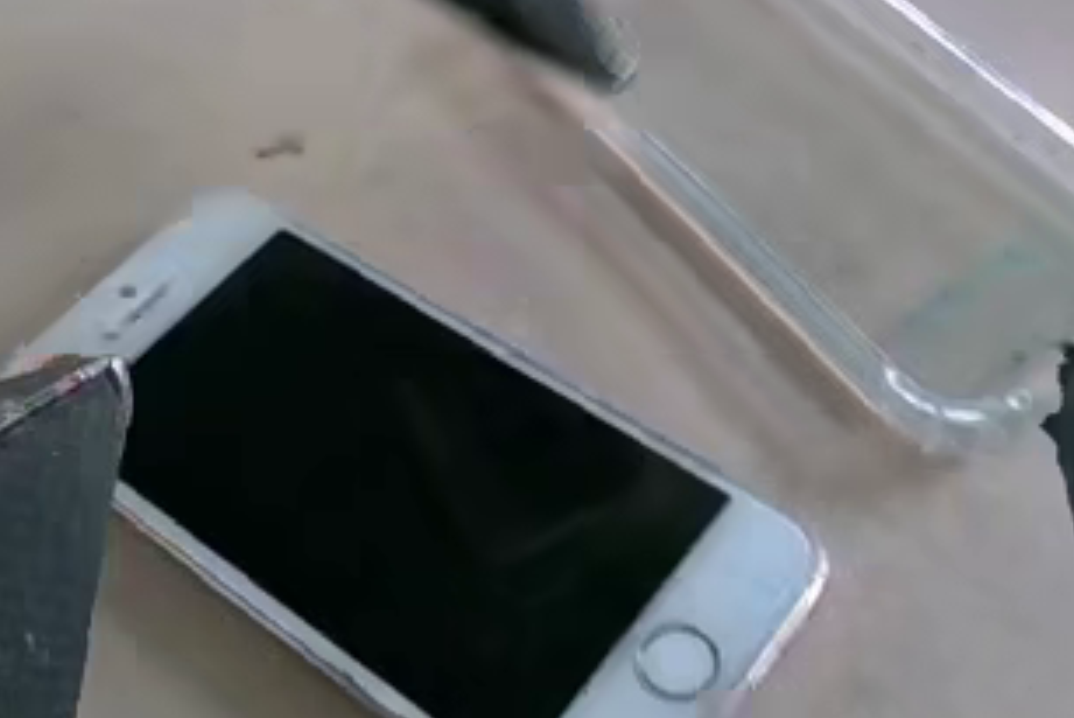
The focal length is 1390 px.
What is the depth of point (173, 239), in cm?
24.4
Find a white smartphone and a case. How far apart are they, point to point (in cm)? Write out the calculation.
White smartphone: pixel (537, 586), depth ≈ 19.4 cm
Case: pixel (872, 190), depth ≈ 24.2 cm
Difference across the image ≈ 8.5 cm
Depth difference = 24.2 - 19.4 = 4.8 cm
Straight-line distance = √(difference across the image² + depth difference²) = √(8.5² + 4.8²) = 9.8 cm
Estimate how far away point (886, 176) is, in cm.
24.3
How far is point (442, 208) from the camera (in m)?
0.247
